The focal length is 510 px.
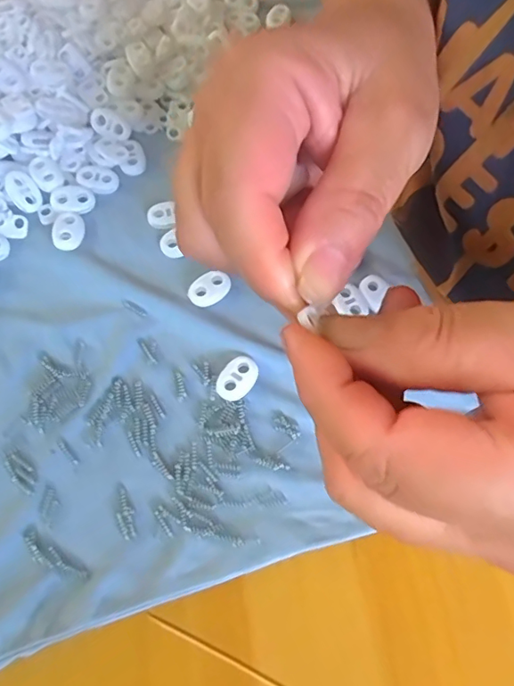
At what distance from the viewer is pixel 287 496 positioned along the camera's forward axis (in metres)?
0.221

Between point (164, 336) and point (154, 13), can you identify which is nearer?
point (164, 336)

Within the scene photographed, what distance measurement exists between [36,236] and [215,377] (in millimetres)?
123

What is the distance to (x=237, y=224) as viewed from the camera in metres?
0.131

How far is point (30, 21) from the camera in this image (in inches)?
10.95

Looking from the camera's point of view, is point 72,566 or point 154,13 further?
point 154,13

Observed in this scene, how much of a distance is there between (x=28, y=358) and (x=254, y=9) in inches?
10.31

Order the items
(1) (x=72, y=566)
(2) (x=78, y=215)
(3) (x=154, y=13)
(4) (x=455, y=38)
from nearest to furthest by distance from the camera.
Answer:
1. (4) (x=455, y=38)
2. (1) (x=72, y=566)
3. (2) (x=78, y=215)
4. (3) (x=154, y=13)

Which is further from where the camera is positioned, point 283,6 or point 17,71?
point 283,6

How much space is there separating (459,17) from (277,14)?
18.4 centimetres

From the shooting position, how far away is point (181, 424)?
232mm

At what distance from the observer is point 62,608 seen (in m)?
0.202

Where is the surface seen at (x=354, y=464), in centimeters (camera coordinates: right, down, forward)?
(2.2, 2.8, 11.8)

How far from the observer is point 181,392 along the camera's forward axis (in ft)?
0.776

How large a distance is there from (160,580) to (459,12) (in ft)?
0.795

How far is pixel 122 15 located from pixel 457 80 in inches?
8.05

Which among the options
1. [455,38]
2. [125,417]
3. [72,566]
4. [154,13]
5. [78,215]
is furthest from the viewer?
[154,13]

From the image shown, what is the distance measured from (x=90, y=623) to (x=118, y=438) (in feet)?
0.233

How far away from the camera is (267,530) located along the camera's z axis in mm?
215

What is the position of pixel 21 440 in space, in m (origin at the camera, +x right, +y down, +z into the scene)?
(-0.104, 0.043, 0.228)

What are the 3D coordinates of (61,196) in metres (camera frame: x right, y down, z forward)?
(-0.102, -0.077, 0.266)

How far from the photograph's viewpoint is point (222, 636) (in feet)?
0.679

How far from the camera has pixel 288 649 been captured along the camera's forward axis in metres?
0.206
